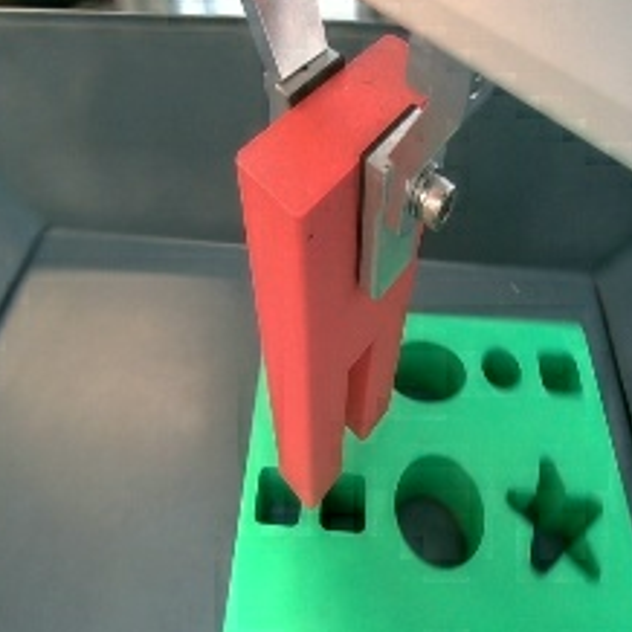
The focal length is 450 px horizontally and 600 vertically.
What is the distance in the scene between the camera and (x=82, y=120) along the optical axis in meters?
0.396

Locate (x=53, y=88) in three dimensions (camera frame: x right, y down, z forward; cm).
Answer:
(-22.1, -14.4, 38.4)

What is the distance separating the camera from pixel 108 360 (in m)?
0.382

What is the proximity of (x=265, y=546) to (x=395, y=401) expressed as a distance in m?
0.108

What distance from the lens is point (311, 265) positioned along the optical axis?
11.8cm

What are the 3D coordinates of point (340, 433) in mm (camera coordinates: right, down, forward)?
(11, 39, 201)

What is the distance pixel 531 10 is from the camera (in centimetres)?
6.6

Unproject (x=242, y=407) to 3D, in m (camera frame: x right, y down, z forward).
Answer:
(-0.058, 0.054, 0.357)

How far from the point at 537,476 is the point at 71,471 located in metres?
0.326

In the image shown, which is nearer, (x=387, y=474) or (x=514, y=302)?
(x=387, y=474)

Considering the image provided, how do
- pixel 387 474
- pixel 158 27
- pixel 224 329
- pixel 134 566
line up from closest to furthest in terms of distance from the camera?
1. pixel 387 474
2. pixel 134 566
3. pixel 158 27
4. pixel 224 329

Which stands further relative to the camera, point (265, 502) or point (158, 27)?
point (158, 27)

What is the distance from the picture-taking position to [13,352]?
0.390 metres

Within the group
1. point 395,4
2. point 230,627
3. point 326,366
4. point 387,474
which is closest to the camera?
point 395,4

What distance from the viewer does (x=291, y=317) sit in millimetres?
132

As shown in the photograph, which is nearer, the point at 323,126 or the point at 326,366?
the point at 323,126

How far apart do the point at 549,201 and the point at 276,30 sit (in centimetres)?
33.6

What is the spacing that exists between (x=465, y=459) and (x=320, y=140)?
0.213 metres

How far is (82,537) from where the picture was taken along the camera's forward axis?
313 millimetres

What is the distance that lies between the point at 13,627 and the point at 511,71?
360 millimetres

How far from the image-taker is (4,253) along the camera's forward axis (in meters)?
0.429

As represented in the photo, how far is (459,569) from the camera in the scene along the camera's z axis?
0.814 feet

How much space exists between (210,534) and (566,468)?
0.235 meters
